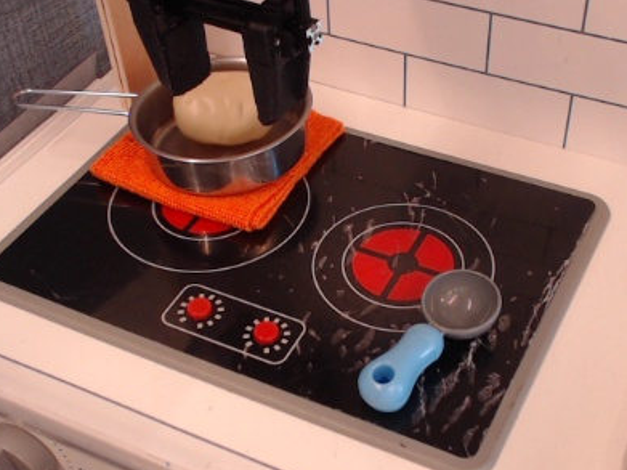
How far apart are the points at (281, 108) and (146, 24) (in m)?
0.07
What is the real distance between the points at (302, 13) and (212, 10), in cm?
4.6
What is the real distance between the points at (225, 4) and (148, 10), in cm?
3.5
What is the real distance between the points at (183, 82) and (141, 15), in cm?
3.9
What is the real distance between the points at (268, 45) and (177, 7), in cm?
5.8
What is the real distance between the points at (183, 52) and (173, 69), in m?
0.009
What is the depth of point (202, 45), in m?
0.45
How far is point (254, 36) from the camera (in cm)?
38.4
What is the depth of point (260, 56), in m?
0.39
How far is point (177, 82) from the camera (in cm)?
44.2
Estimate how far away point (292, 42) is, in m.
0.39
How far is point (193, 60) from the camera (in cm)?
44.6
